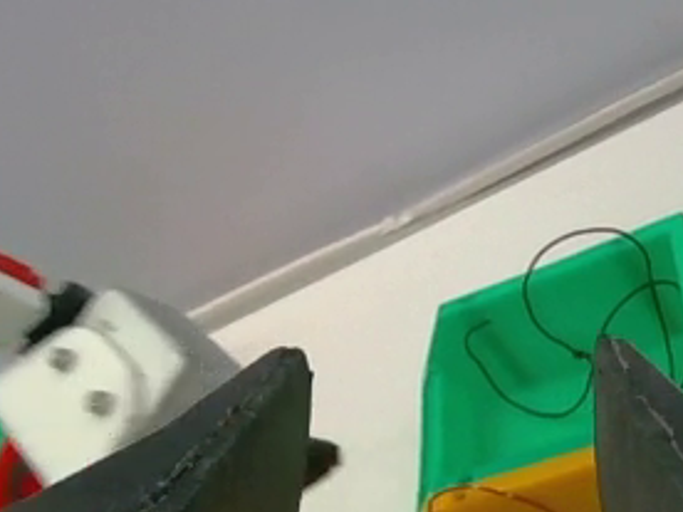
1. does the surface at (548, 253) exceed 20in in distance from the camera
yep
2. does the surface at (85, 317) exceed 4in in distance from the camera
yep
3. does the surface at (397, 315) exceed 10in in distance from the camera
yep
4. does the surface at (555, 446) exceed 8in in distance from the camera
yep
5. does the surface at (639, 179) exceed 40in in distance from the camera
nope
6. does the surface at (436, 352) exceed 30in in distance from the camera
nope
